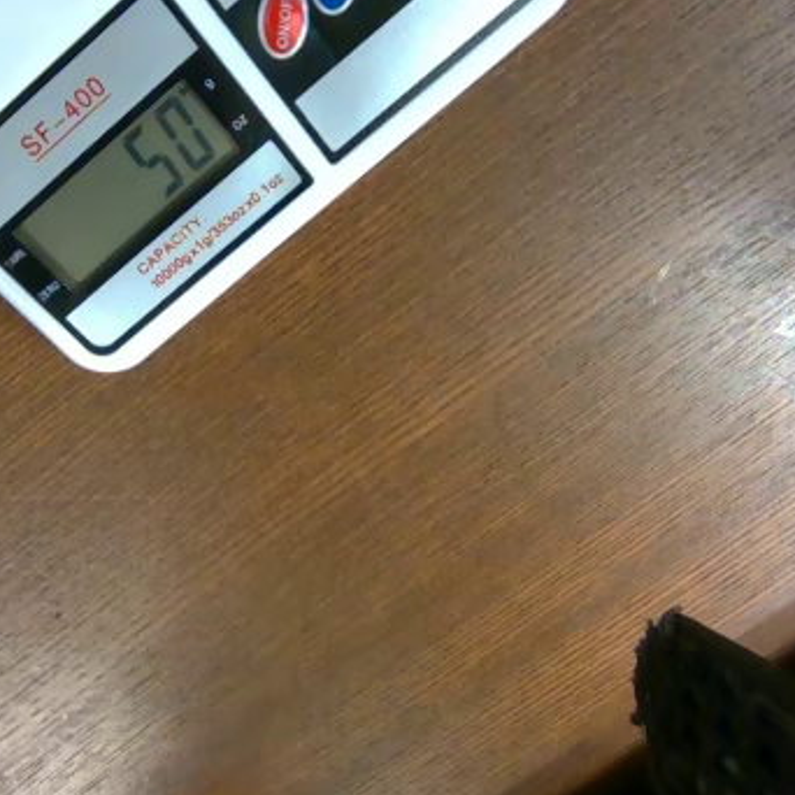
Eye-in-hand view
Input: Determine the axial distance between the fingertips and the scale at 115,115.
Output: 10.5 cm
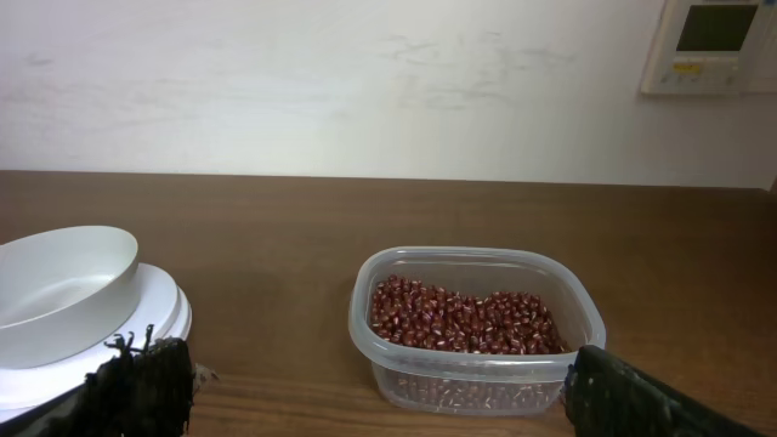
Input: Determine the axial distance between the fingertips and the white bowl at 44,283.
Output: 19.2 cm
